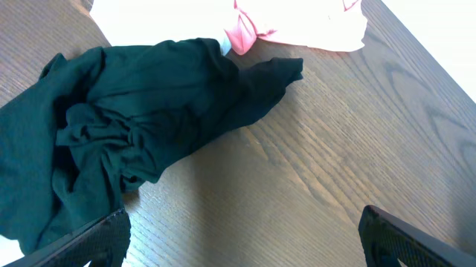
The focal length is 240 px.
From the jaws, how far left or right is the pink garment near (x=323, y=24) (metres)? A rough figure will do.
About 0.12 metres right, I think.
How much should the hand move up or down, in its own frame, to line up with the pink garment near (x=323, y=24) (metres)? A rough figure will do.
It's 0.06 metres up.
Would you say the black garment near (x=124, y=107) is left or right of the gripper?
That's left.
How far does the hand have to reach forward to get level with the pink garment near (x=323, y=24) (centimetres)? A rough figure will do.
30 centimetres in the pointing direction.
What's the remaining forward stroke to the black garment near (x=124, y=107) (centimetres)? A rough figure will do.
Close to 12 centimetres.
